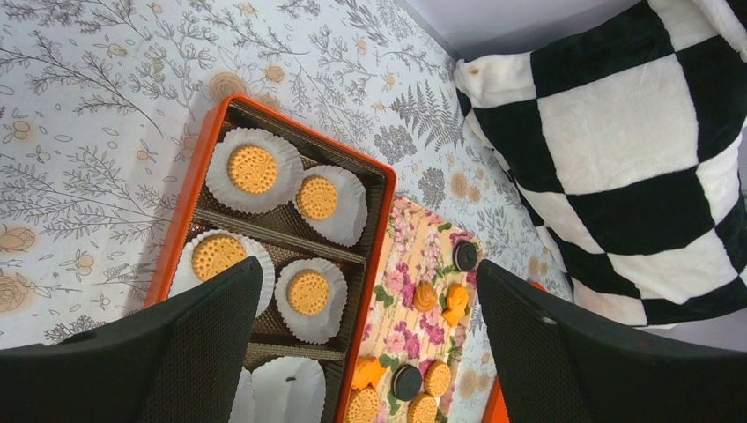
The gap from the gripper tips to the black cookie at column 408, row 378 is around 39.9cm.
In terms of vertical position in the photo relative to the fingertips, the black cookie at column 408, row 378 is further down.
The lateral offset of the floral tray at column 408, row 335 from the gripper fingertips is 4.6cm right.
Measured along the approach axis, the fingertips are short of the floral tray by 12.3cm.
